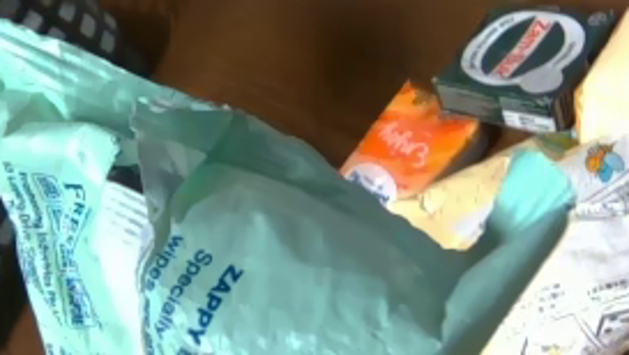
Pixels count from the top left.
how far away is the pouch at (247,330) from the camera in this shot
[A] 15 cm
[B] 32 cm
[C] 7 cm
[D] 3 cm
C
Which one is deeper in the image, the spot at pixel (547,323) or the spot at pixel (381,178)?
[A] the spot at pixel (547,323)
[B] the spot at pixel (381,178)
B
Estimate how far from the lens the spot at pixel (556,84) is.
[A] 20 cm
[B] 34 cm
B
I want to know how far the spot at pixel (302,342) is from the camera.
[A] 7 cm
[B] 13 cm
A
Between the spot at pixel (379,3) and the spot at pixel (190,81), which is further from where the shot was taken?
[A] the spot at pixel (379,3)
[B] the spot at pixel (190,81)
B
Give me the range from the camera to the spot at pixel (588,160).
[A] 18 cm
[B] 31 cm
B
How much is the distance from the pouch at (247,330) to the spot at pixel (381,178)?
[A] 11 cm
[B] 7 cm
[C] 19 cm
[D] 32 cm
D
